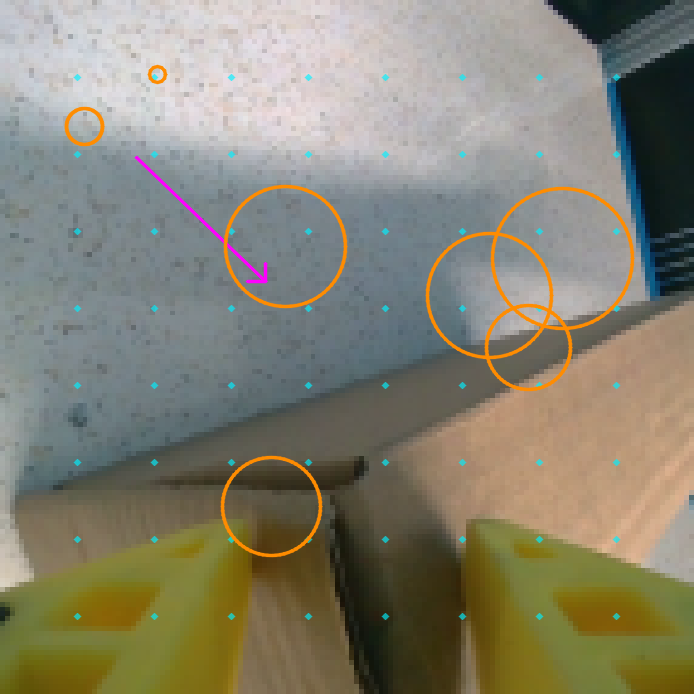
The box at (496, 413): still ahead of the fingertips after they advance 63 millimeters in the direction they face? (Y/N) N.
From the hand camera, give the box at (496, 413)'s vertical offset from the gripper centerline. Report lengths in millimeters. up by 3
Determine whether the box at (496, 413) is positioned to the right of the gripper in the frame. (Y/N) Y.
